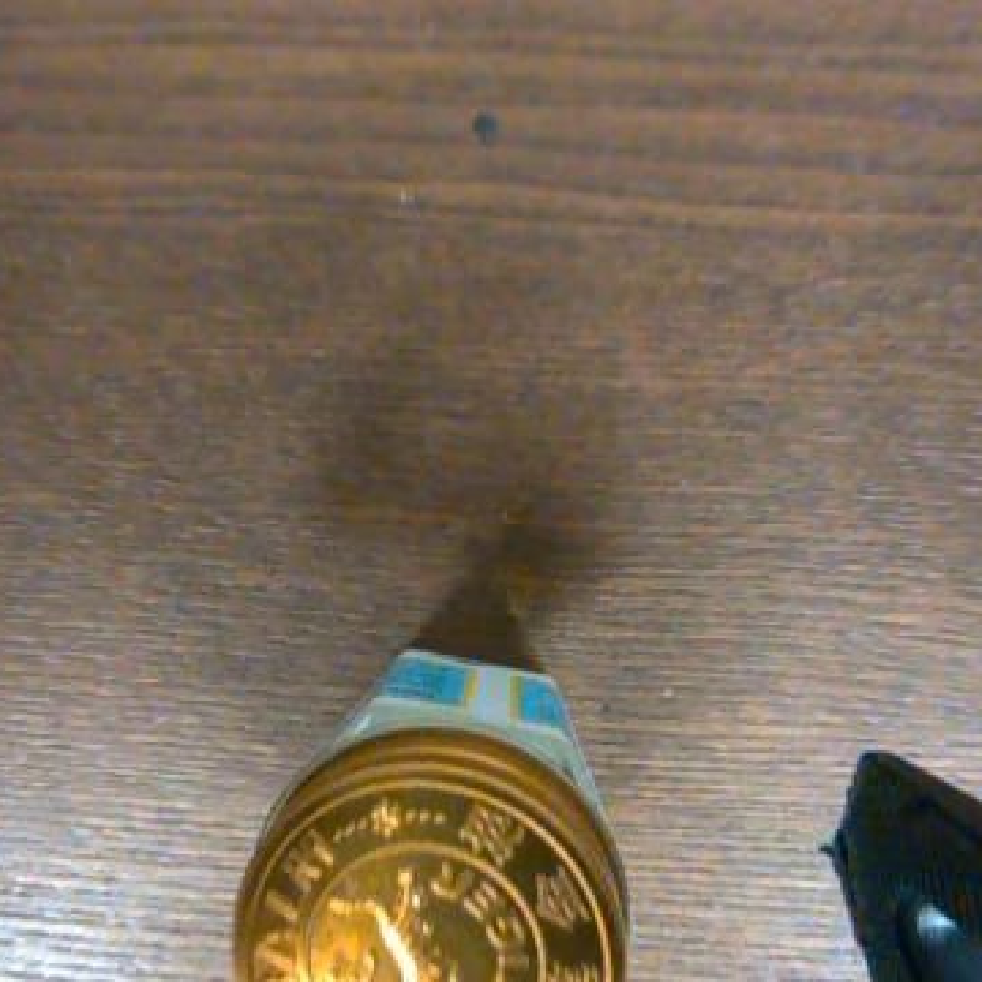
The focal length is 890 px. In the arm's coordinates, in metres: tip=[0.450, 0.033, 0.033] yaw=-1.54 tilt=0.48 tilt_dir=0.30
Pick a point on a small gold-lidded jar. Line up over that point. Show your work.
Small gold-lidded jar: at (435, 863)
Where the gripper would land: (413, 806)
Error right in the image ≈ 0.004 m
Error up in the image ≈ -0.001 m
Image right, in the arm's axes = (cos(yaw), sin(yaw)) = (cos(-1.54), sin(-1.54)) = (0.031, -1.000)
Image up, in the arm's axes = (-sin(yaw), cos(yaw)) = (1.000, 0.031)
Move = error right · image right + error up · image up = 0.004 · (0.031, -1.000) + (-0.001) · (1.000, 0.031) = (-0.001, -0.004) m
Goal = tip + move = (0.450, 0.033) + (-0.001, -0.004) = (0.449, 0.029) m
Distance to move = √((-0.001)² + (-0.004)²) = 0.004 m
Lined up before moving (within 0.02 m)? 0.004 < 0.02, so yes
